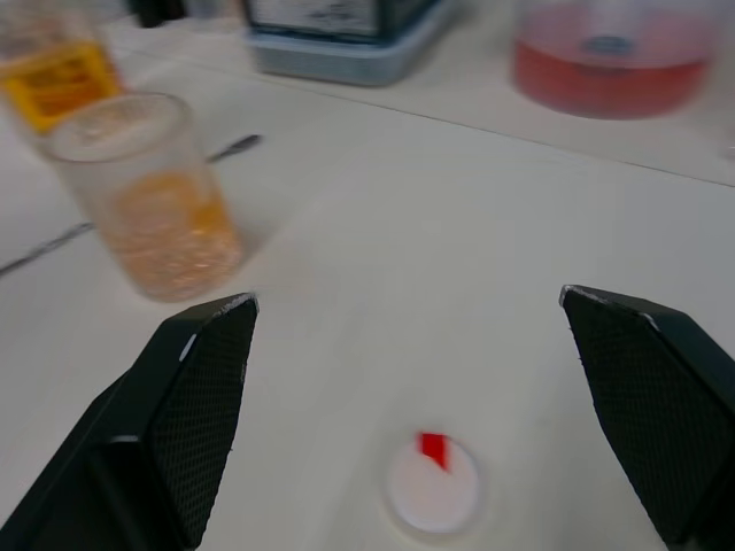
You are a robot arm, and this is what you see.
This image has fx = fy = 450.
What's the actual width across the cap located at (432, 487)? Round it.
around 4 cm
Checking: how far is the cap located at (432, 487) from my camera right now? Round it.
around 18 cm
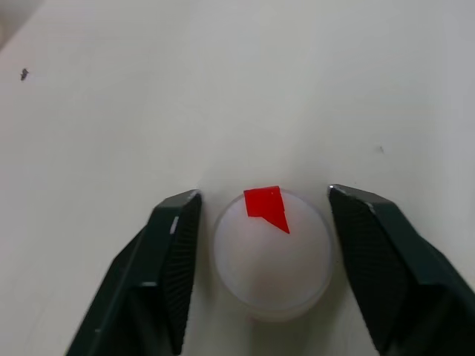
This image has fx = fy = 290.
Checking: how far is the cap located at (272, 251) from my camera right now? Round it.
around 9 cm
